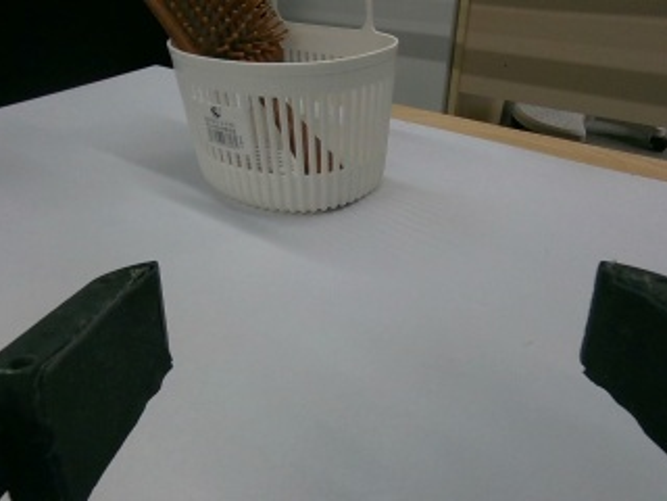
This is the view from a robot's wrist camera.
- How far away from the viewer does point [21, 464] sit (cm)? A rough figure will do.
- Its depth is about 6 centimetres.
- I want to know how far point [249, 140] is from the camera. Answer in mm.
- About 280 millimetres from the camera.
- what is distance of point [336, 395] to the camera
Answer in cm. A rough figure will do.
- Roughly 20 centimetres.
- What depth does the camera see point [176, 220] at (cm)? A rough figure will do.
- Looks like 31 centimetres.
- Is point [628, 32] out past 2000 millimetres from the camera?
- no
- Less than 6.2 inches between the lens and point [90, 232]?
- no
